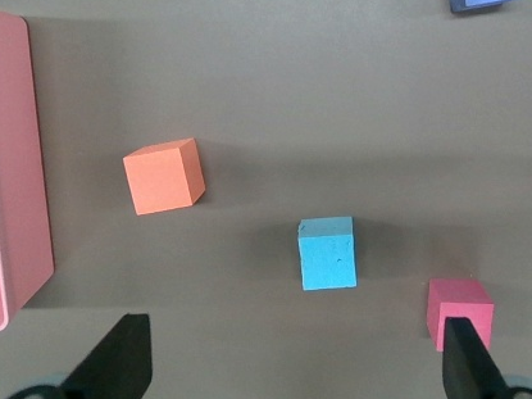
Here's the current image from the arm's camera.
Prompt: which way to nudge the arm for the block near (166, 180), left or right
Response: Left

